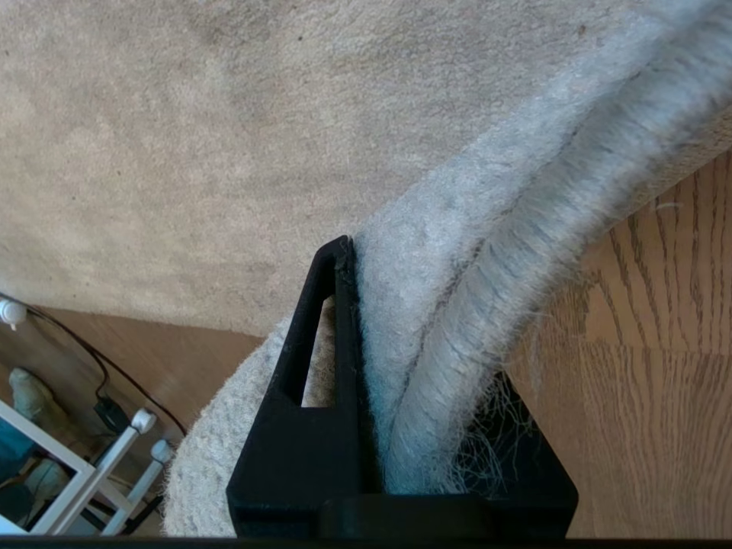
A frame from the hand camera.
| the spot at column 159, row 263 farther than the spot at column 331, row 142 by | 7.9 inches |
| depth at the spot at column 243, row 118 | 13.7 inches |
| line length the spot at column 159, row 263 to the spot at column 276, row 139 | 10.3 inches |
| the spot at column 60, row 91-the spot at column 276, row 139 closer to camera | The spot at column 276, row 139 |
| estimated depth of the spot at column 390, row 31 | 10.5 inches |
| Euclidean distance the spot at column 60, row 91 to the spot at column 243, row 118 | 7.3 inches |
